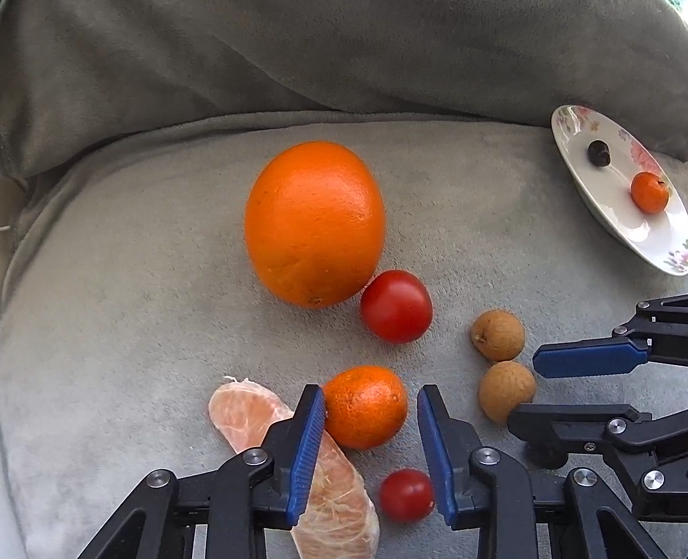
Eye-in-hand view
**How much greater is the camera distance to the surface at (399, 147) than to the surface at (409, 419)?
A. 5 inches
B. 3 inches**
B. 3 inches

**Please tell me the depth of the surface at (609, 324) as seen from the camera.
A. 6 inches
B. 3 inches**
A. 6 inches

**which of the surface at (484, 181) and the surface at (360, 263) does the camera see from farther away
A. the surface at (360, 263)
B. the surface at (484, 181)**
B. the surface at (484, 181)

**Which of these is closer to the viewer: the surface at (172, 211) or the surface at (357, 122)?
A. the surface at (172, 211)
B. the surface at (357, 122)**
A. the surface at (172, 211)

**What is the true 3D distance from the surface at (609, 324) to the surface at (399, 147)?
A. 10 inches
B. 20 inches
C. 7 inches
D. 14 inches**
C. 7 inches

